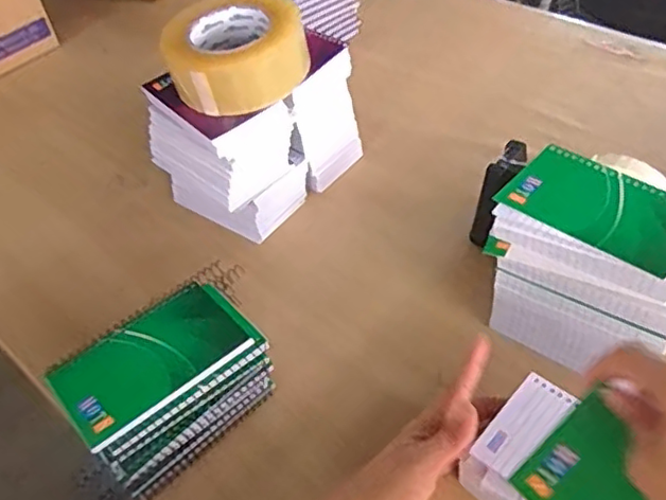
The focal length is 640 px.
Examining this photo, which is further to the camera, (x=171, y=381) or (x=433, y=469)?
(x=171, y=381)

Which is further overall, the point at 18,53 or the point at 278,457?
the point at 18,53

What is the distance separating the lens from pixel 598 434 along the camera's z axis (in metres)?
0.347

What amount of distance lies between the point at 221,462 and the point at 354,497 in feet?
0.469

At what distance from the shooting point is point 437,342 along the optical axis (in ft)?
1.860

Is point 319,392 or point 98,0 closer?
point 319,392

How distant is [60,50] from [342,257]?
71.2 cm

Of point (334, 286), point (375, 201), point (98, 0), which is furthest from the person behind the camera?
point (98, 0)

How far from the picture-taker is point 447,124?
0.836m

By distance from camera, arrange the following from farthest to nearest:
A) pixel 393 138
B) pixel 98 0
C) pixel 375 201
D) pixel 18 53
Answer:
pixel 98 0, pixel 18 53, pixel 393 138, pixel 375 201

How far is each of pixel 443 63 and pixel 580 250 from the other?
55.3 cm

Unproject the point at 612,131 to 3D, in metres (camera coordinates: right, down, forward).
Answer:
(0.341, -0.144, 0.784)

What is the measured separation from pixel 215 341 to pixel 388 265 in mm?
228

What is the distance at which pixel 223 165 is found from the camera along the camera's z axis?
602 mm

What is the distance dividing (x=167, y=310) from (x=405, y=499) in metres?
0.233

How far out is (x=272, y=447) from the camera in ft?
1.660

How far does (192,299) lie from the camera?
509mm

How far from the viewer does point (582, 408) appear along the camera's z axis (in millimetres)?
354

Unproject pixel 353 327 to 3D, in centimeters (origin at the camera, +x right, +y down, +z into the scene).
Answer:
(1.9, 7.1, 58.6)

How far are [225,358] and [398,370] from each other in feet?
0.520

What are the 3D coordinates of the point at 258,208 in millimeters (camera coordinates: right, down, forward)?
(-77, -43, 666)

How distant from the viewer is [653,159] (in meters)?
0.746

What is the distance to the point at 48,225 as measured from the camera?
77.1 cm
